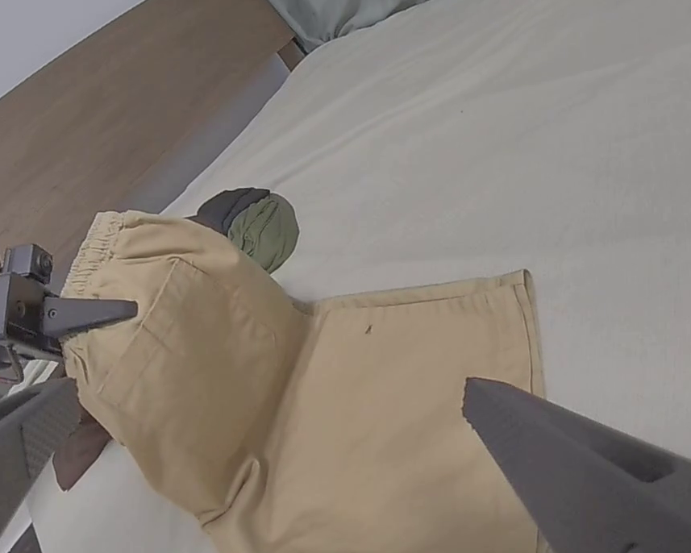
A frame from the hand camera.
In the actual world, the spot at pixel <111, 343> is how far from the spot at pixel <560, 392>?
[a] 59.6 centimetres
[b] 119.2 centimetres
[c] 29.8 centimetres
c
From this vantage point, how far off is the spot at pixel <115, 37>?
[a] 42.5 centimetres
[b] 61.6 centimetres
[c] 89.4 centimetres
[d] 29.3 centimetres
c
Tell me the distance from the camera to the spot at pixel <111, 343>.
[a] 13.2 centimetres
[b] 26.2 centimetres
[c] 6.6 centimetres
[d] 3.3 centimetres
b
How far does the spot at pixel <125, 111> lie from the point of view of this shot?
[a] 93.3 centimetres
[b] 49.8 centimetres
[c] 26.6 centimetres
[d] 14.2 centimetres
a
